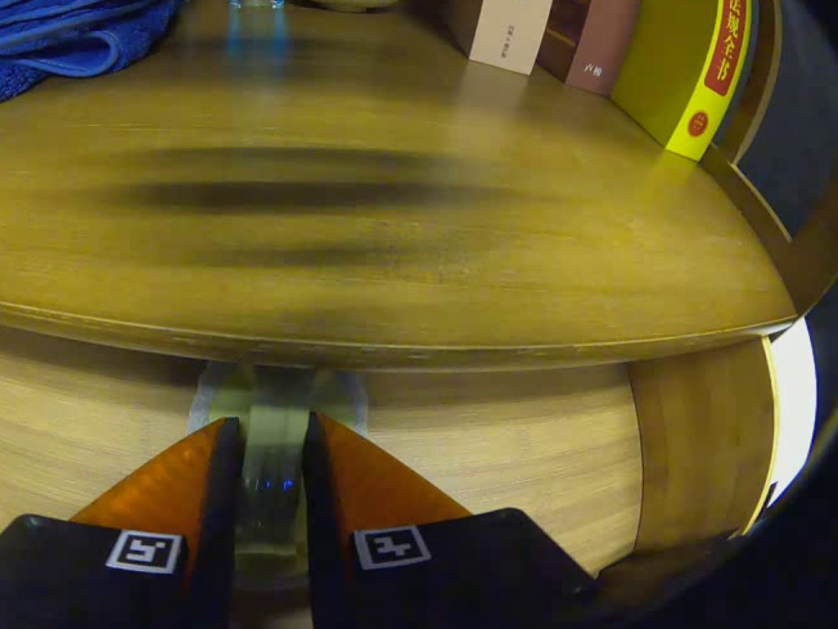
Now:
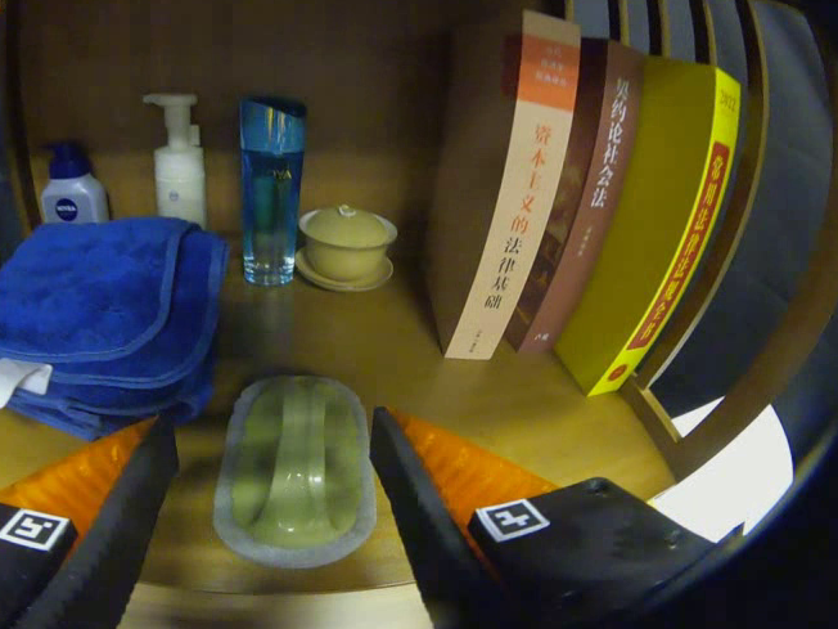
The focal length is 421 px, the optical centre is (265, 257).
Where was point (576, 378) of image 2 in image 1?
[645, 127]
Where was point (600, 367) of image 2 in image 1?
[673, 114]
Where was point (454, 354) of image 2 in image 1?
[480, 57]
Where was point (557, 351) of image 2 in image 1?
[615, 99]
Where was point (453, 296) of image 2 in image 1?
[472, 2]
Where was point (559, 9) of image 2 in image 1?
out of view
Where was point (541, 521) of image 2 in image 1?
on the gripper
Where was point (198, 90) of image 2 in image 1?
out of view
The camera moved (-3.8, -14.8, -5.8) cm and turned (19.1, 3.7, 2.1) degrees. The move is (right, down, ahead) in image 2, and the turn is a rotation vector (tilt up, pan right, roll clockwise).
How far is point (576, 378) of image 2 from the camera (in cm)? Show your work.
Same point in image 1: (645, 127)
Lens distortion: too large to triangulate
Estimated depth ≈ 25.9 cm
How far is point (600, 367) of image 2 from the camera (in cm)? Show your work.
Same point in image 1: (673, 114)
Lens distortion: too large to triangulate
Estimated depth ≈ 23.3 cm
